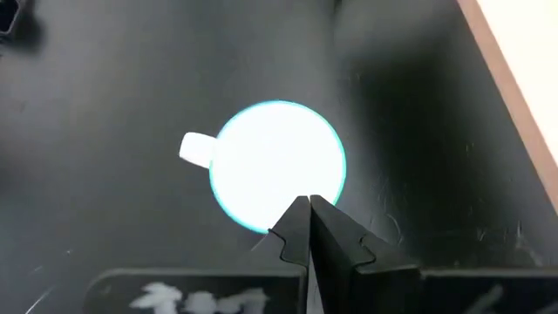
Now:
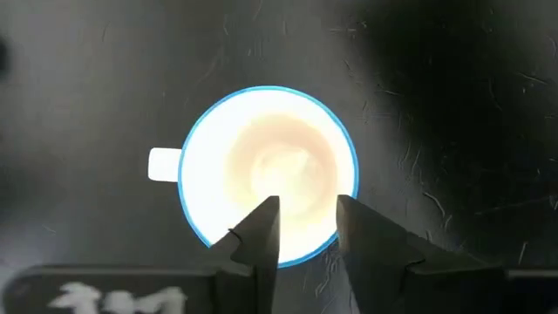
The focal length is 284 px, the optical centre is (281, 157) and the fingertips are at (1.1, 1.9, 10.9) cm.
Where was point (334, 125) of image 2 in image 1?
[336, 142]
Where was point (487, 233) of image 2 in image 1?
[430, 252]
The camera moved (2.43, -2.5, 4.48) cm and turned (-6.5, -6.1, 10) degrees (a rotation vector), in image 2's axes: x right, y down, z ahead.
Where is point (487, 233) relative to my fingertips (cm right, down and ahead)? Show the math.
Match in image 1: (430, 252)
Lens distortion: small
With the camera's turn undone = (430, 252) rotated by (6.5, 6.1, -10) degrees = (479, 192)
Parallax in y = 192 - 233 = -41 px
Pixels from centre = 192 - 157 = 35 px
Depth = (focal length · move down - pixels from centre · move ahead) / parallax = (284 · (-2.5) - 35 · 4.48) / (-41) = (-710 - 156.8) / (-41) = -866.8 / (-41) = 21.1 cm
Right of the camera ≈ 15.5 cm
Down from the camera ≈ 5.7 cm
Offset = (right, down, depth) - fingertips = (15.5, 5.7, 21.1) - (1.1, 1.9, 10.9) = (14.4, 3.8, 10.2) cm
Between the fingers? no
